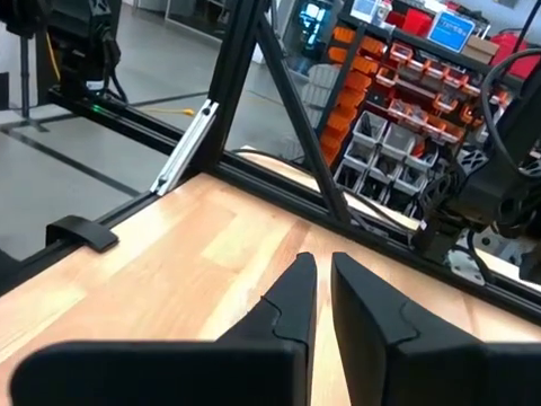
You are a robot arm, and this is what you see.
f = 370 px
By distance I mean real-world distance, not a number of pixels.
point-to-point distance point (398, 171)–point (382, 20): 94 cm
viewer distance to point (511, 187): 34 cm
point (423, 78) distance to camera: 186 cm
